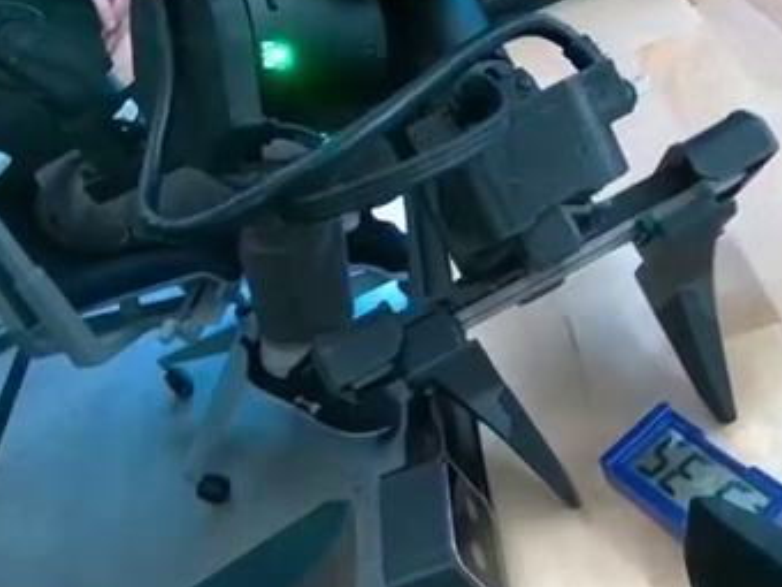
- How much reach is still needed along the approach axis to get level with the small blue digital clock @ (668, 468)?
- Around 14.6 cm to go.
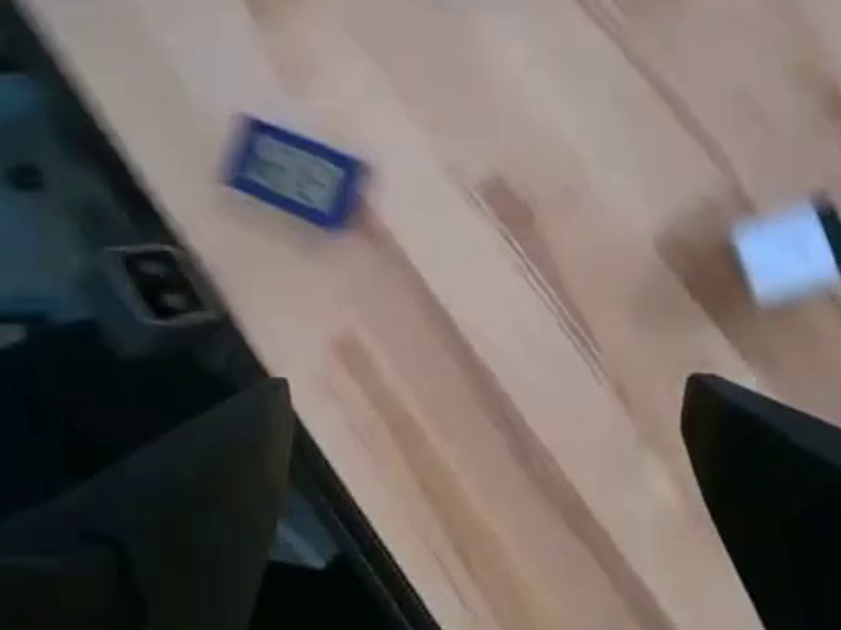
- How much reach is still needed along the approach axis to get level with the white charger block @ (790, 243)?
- Around 12.7 cm to go.
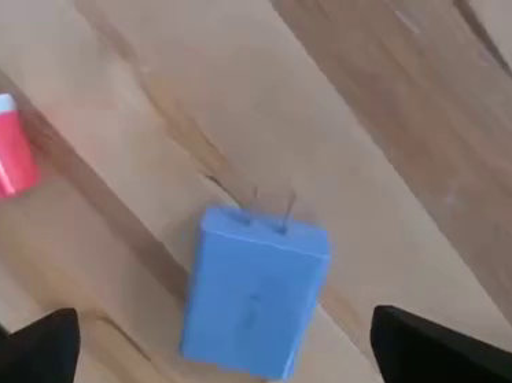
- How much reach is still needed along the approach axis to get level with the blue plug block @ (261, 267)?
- Around 4.2 cm to go.
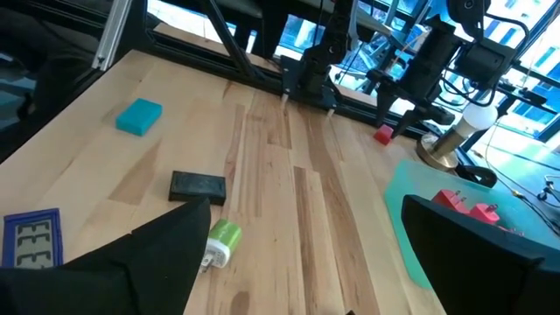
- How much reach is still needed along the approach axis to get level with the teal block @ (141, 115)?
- Around 28.0 cm to go.
